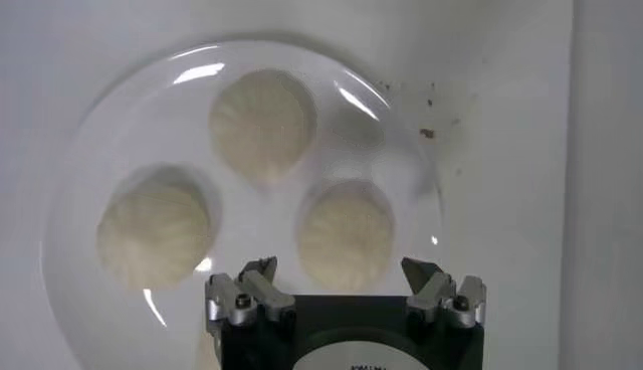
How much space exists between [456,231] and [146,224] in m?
0.27

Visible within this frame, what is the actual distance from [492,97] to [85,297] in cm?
40.0

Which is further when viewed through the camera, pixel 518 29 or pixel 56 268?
pixel 518 29

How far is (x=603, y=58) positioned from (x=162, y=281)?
460 mm

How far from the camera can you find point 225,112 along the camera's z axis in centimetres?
27.4

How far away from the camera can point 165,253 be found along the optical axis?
0.872 ft

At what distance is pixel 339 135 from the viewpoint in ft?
0.95

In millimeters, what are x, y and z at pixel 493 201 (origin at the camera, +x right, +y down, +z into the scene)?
(163, 15, 317)

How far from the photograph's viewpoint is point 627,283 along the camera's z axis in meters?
0.31

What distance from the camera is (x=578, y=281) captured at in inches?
12.74

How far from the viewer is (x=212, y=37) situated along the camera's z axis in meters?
0.28

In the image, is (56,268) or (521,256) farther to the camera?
(521,256)

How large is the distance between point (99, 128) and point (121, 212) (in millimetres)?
67

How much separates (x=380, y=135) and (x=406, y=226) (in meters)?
0.09

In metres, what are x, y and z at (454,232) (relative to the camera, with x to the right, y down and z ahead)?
(0.123, 0.044, 0.311)

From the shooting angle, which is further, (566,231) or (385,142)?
(566,231)

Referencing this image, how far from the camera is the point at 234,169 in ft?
0.92

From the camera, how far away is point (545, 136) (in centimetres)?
32.5

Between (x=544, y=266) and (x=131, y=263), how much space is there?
14.84 inches

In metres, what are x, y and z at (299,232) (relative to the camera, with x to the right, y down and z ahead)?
(-0.022, 0.041, 0.289)

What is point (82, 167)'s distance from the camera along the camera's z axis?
0.815ft
